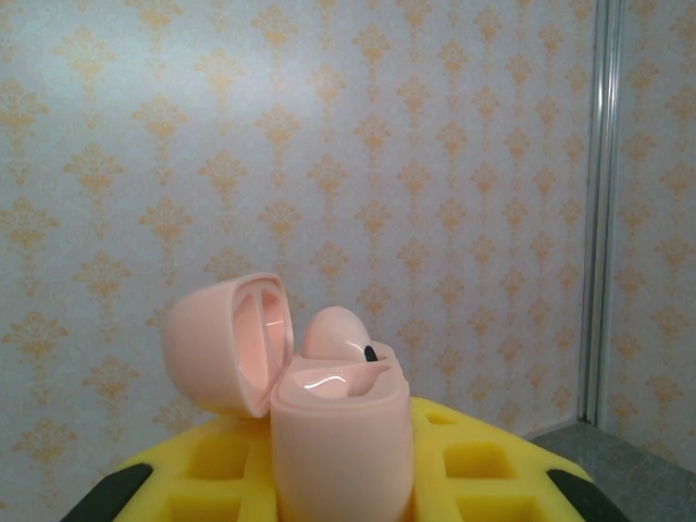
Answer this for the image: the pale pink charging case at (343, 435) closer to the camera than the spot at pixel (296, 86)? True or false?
True
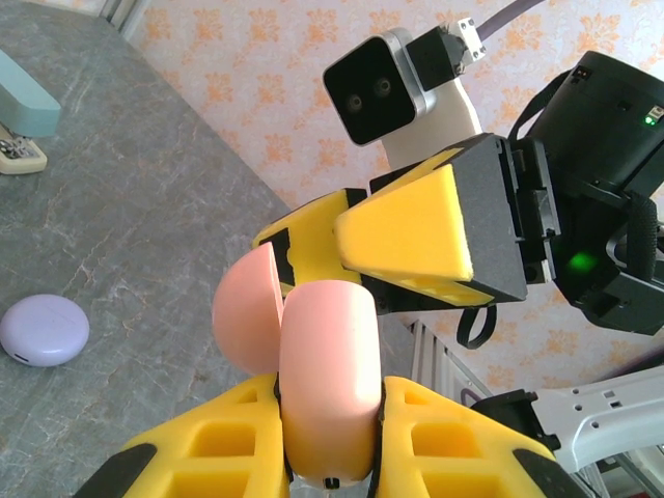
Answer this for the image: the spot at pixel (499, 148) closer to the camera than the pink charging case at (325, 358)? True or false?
False
